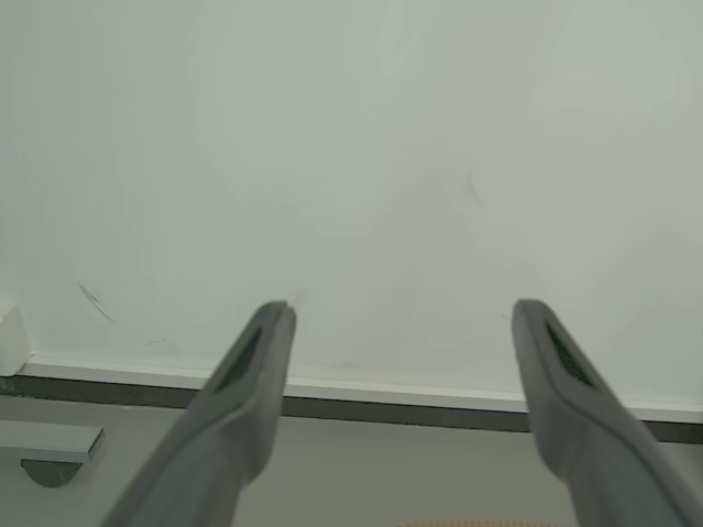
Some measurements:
**Question:** Depth to pixel (33,46), please. Use m. Reply in plain English.
**Answer:** Seen from the camera, pixel (33,46) lies at a depth of 0.577 m.

**Question:** Pixel (434,70) from pixel (239,87), distance? Use m. Reply in plain English.
**Answer:** Taking depth into account, pixel (434,70) and pixel (239,87) are 0.207 m apart.

**Question:** the depth at pixel (263,190)? Use m. Reply in plain English.
**Answer:** Relative to the camera, pixel (263,190) sits at a depth of 0.634 m.

**Question:** How far is pixel (30,249) away from pixel (263,190)? Use m. Reply in plain English.
**Answer:** The estimated distance from pixel (263,190) to pixel (30,249) is 0.311 m.

**Question:** Can you tell how far pixel (239,87) is from the camera? Use m. Reply in plain English.
**Answer:** Measured from the camera, pixel (239,87) is 0.582 m away.

**Question:** Identify the one closer to the camera: pixel (434,70) or pixel (463,269). Reply in plain English.
**Answer:** Out of pixel (434,70) and pixel (463,269), closest to the camera is pixel (434,70).

**Question:** How far are pixel (544,509) and pixel (463,269) from each other? Use m. Reply in plain English.
**Answer:** A straight line from pixel (544,509) to pixel (463,269) would be 0.327 m long.

**Question:** Is pixel (30,249) more distant from the camera than 1.1 m? Answer yes or no.
**Answer:** no

